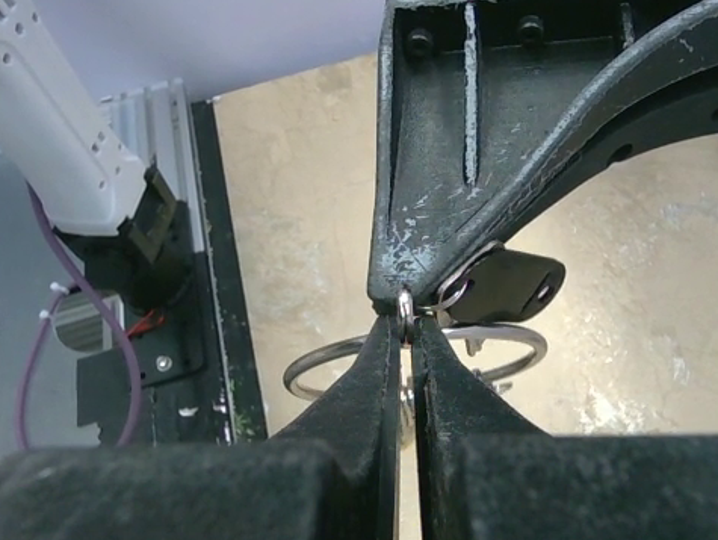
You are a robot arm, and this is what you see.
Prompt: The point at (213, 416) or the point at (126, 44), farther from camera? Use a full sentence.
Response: Checking the point at (213, 416) against the point at (126, 44), the farther from the camera turns out to be the point at (126, 44).

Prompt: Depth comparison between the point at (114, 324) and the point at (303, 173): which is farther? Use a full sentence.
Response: Ranking the point at (114, 324) and the point at (303, 173) by depth, the farther comes out as the point at (303, 173).

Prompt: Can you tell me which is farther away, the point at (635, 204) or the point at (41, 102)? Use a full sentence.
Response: For the point at (635, 204) versus the point at (41, 102), the deeper object is the point at (635, 204).

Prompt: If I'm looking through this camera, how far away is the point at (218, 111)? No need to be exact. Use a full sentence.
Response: From where the picture was taken, the point at (218, 111) is about 0.73 m away.

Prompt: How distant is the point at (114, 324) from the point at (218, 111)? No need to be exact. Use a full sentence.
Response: Between the point at (218, 111) and the point at (114, 324), the distance is 0.30 m.

